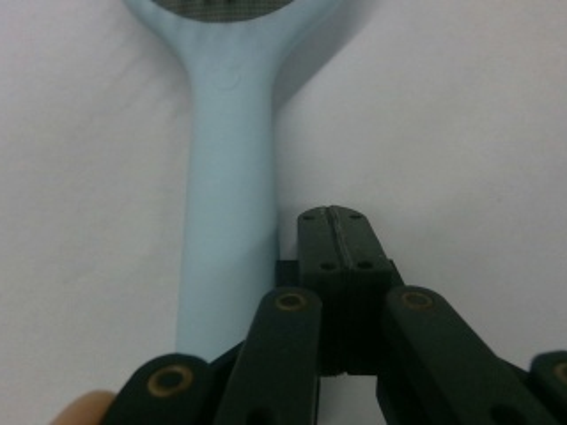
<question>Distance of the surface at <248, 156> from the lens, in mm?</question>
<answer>92 millimeters</answer>
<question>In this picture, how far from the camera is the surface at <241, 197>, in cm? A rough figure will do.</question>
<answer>9 centimeters</answer>
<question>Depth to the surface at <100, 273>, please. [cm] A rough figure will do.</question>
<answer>12 centimeters</answer>
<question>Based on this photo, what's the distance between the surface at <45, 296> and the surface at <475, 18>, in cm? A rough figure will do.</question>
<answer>16 centimeters</answer>
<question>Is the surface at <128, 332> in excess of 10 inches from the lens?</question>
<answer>no</answer>
